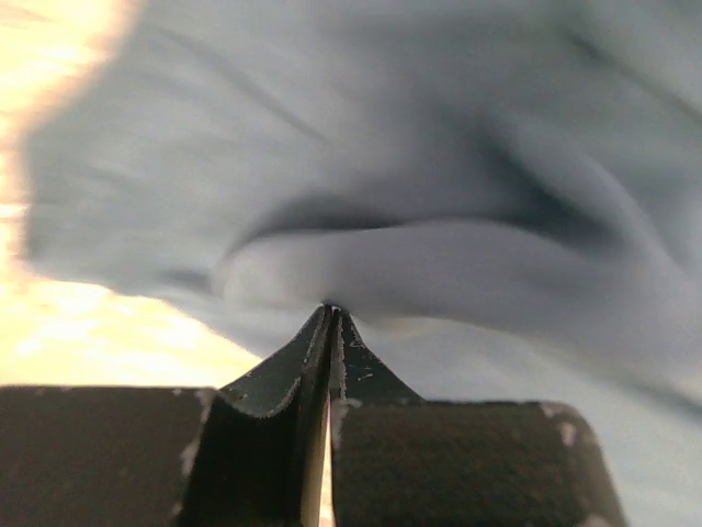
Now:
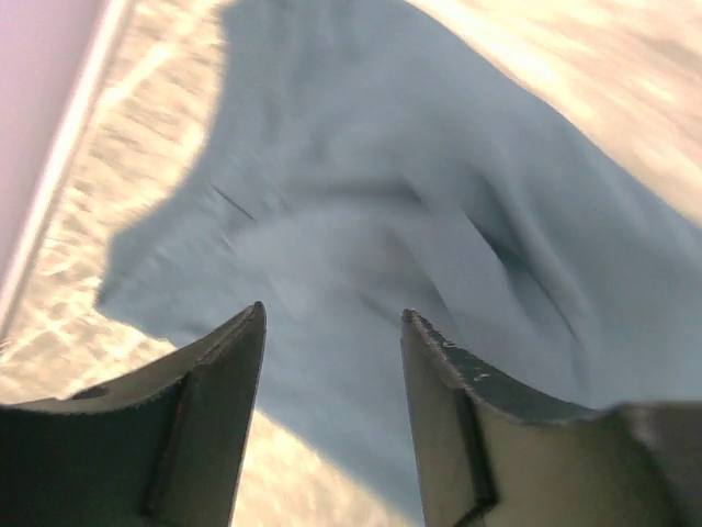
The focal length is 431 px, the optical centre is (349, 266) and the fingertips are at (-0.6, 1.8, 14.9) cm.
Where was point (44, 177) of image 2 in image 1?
out of view
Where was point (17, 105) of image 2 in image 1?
out of view
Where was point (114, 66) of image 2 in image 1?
out of view
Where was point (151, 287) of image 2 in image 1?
[103, 222]
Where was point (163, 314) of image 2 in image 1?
[132, 261]
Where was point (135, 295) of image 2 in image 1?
[84, 239]
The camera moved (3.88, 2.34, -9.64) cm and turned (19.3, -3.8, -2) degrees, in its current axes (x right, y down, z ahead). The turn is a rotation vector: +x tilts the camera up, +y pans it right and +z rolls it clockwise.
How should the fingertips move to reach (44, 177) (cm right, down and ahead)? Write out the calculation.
In image 1: out of view, so can't triangulate
Estimated depth ~ 28.1 cm
Right of the camera ~ -20.2 cm
Down from the camera ~ -5.9 cm
From the fingertips = (right, down, depth) - fingertips = (-20.2, -5.9, 28.1) - (-0.6, 1.8, 14.9) = (-19.6, -7.7, 13.2) cm
Would closing now pinch that exact spot? no
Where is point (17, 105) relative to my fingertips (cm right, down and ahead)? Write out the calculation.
In image 1: out of view, so can't triangulate
Estimated depth ~ 25.9 cm
Right of the camera ~ -20.3 cm
Down from the camera ~ -9.8 cm
From the fingertips = (right, down, depth) - fingertips = (-20.3, -9.8, 25.9) - (-0.6, 1.8, 14.9) = (-19.7, -11.6, 11.0) cm
Would closing now pinch that exact spot? no
